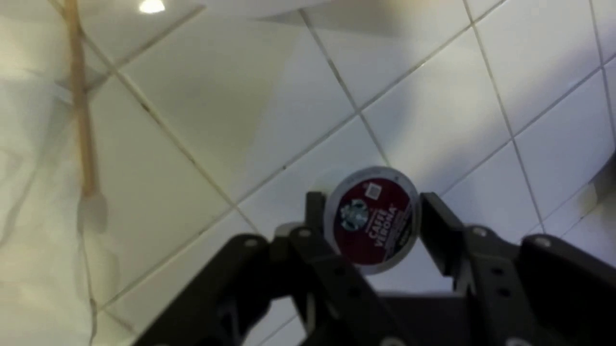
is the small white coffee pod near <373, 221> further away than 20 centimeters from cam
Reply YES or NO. NO
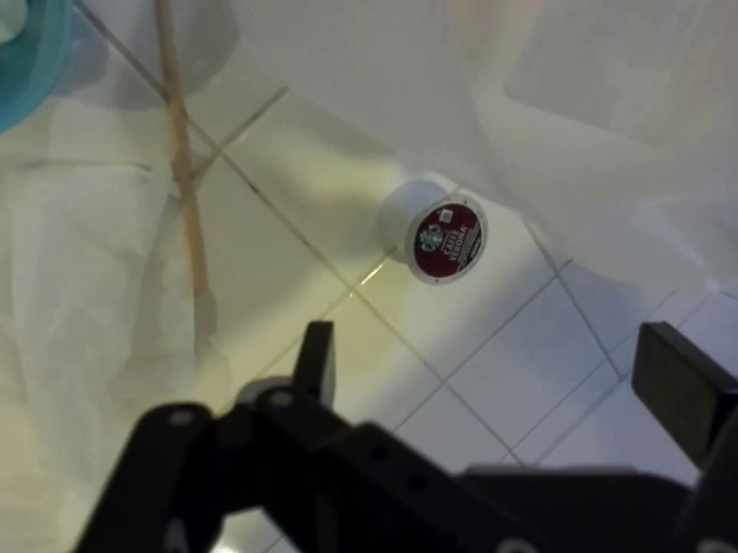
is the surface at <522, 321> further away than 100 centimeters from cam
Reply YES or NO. NO
